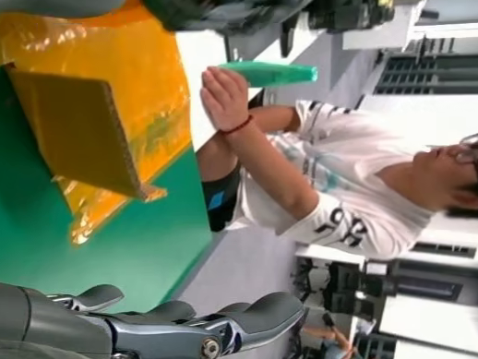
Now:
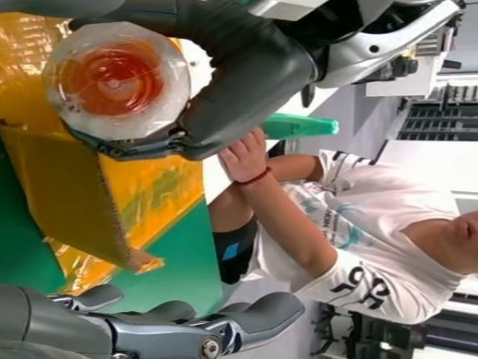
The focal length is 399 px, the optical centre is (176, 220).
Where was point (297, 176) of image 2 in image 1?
[276, 127]
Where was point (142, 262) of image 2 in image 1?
[148, 192]
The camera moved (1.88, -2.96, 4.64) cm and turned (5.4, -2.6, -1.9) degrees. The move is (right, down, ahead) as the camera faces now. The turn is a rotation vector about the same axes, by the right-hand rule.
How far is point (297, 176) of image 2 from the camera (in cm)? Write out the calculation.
Match in image 1: (276, 127)
Lens distortion: small
Corrected for the turn = (276, 127) rotated by (-5.4, 2.6, 1.9) degrees = (296, 169)
Shift in y = 169 - 176 = -7 px, too small to triangulate
Depth: about 116.6 cm
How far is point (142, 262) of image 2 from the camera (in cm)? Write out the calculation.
Match in image 1: (148, 192)
Lens distortion: small
Corrected for the turn = (148, 192) rotated by (-5.4, 2.6, 1.9) degrees = (167, 229)
Shift in y = 229 - 262 = -33 px
Pixels from centre = 229 - 220 = 9 px
Depth = (focal length * move down - pixels from centre * move ahead) / shift = (399 * (-2.96) - 9 * 4.64) / (-33) = (-1181.04 - 41.76) / (-33) = -1222.8 / (-33) = 37.1 cm
